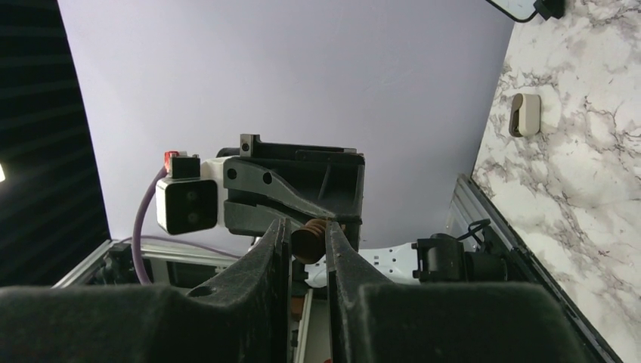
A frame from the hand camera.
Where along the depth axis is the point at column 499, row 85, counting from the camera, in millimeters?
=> 619mm, roughly.
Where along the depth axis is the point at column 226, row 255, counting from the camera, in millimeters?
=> 892mm, roughly.
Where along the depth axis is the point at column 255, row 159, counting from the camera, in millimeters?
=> 240mm, roughly.
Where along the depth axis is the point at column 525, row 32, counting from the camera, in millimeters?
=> 538mm, roughly.
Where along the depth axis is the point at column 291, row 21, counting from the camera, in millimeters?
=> 659mm, roughly.
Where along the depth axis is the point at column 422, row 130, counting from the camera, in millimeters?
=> 734mm, roughly.
